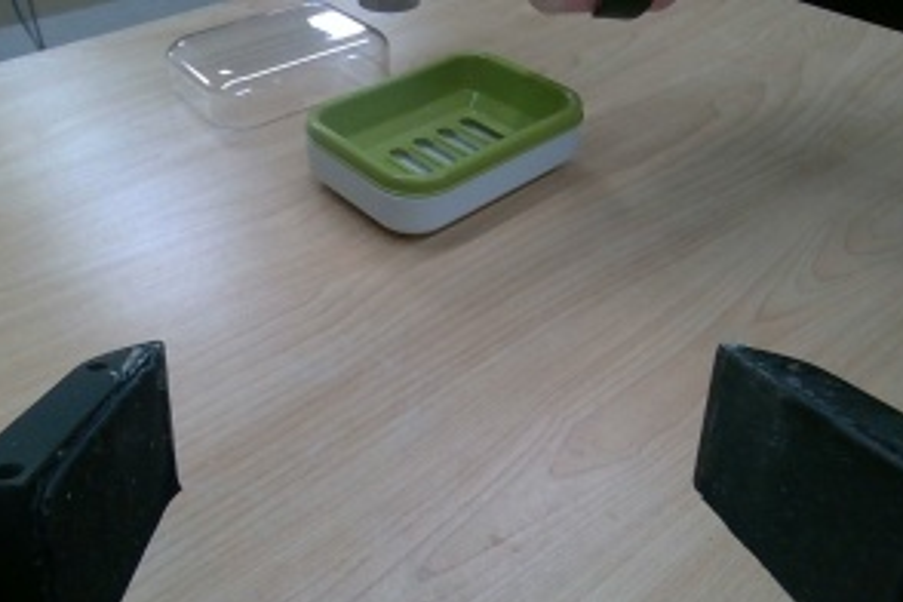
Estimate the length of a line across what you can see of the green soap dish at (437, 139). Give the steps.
Physical size ≈ 13.5 cm
Opposite edges: (331, 184), (573, 95)
Size in pixels = √((573 − 331)² + (184 − 95)²) = 258 px
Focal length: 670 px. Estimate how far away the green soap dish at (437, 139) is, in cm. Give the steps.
Depth = focal length × physical size ÷ size in pixels = 670 × 13.5 ÷ 258 = 35.1 cm
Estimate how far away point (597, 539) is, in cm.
22.2
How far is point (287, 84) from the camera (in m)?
0.41
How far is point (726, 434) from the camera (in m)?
0.09
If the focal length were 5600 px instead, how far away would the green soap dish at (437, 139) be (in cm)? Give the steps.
Depth = focal length × physical size ÷ size in pixels = 5600 × 13.5 ÷ 258 = 293.0 cm
